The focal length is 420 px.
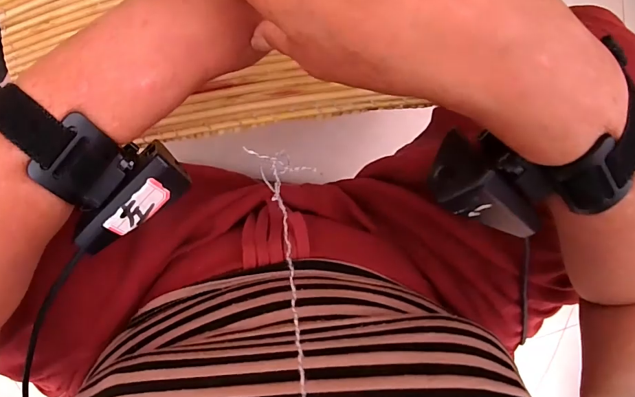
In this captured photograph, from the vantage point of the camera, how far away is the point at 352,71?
14.8cm

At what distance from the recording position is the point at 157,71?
0.560 feet

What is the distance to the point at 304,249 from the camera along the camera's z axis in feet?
0.997

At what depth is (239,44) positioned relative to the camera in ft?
0.668

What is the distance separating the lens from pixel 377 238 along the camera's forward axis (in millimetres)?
350

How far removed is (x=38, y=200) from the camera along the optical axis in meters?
0.155

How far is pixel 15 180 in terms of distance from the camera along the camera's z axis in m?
0.145

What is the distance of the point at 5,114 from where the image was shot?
14.7 cm

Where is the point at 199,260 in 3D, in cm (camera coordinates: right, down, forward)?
(-9.1, 4.8, 31.5)

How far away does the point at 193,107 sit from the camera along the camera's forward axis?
0.345 metres
